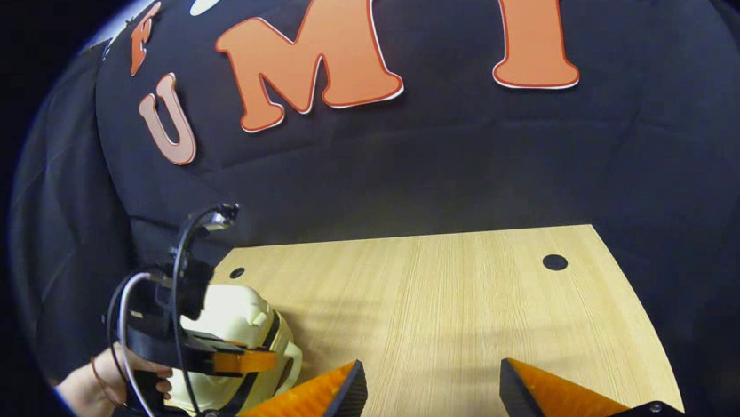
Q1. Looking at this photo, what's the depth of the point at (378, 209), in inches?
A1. 25.9 in.

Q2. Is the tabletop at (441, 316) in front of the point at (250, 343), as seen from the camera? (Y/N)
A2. N

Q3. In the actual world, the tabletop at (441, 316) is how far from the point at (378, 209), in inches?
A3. It comes to 12.3 in.

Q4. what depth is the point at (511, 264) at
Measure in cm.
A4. Close to 50.6 cm.

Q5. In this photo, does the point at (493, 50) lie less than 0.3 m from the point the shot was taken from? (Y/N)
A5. N

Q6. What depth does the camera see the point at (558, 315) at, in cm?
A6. The point at (558, 315) sits about 36.1 cm away.

